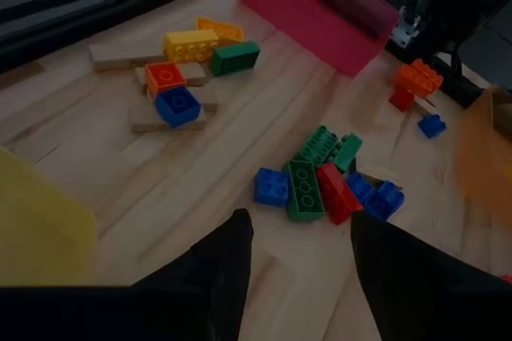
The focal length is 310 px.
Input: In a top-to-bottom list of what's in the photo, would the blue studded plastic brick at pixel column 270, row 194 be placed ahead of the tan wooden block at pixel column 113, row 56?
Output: no
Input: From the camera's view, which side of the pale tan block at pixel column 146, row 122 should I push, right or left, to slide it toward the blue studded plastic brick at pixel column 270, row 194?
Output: left
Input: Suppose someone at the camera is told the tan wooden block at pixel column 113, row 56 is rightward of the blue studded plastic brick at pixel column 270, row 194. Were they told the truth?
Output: no
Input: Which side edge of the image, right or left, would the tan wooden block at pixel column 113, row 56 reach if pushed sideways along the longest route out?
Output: right
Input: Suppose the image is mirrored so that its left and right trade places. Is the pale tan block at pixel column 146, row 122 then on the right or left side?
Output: right
